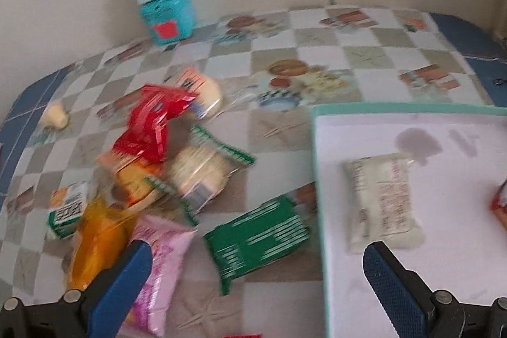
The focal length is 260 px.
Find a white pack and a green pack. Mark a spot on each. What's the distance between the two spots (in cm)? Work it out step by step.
White pack: pixel (381, 202), depth ~ 18.2 cm
Green pack: pixel (257, 242), depth ~ 17.9 cm
Difference across the image ~ 10.2 cm
Depth difference = 18.2 - 17.9 = 0.3 cm
Straight-line distance = sqrt(difference across the image**2 + depth difference**2) = sqrt(10.2**2 + 0.3**2) = 10.2 cm
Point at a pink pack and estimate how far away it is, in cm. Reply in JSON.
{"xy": [158, 273], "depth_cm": 17.0}
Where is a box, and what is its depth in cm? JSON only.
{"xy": [408, 111], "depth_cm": 22.7}
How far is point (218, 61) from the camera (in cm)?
34.8
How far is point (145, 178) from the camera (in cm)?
21.8
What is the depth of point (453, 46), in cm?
30.7
